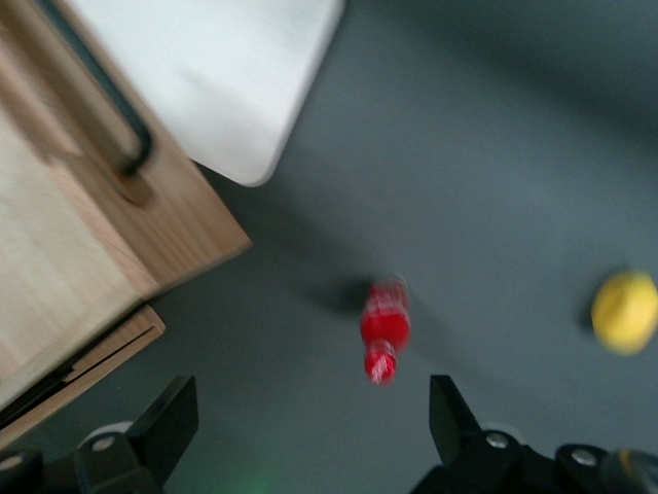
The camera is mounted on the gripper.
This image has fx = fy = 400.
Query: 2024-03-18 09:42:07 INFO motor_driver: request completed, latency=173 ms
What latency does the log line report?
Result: The reported latency is 173 ms.
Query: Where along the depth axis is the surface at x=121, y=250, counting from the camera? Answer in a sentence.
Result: The surface at x=121, y=250 appears at a camera distance of 22.2 cm.
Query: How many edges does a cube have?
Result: Twelve edges
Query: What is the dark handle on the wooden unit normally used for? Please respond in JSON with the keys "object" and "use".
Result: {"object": "handle", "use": "pulling a drawer or door open and pushing it closed"}
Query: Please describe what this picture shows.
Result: The picture shows a grey surface with a small red bottle, a yellow rounded object, a white board-like panel and a wooden unit with a dark handle, with black gripper parts along the bottom edge.
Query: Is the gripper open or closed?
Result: The gripper is open.
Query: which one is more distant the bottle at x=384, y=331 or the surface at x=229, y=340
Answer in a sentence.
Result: Of the bottle at x=384, y=331 and the surface at x=229, y=340, the one with the larger depth is the surface at x=229, y=340.
